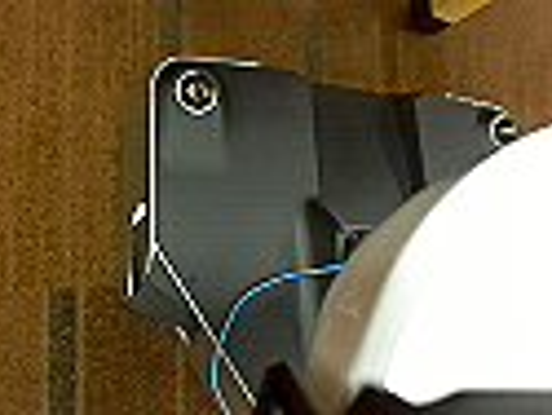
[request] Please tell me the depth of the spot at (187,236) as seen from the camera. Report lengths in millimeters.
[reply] 447 millimeters
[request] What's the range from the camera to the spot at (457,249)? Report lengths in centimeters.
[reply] 12.0 centimeters
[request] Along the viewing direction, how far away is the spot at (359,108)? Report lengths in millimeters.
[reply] 643 millimeters
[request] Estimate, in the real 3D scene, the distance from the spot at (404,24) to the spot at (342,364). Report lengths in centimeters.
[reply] 108.0 centimeters
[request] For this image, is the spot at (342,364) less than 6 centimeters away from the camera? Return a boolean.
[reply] false
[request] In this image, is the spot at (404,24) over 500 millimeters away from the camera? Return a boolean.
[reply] true
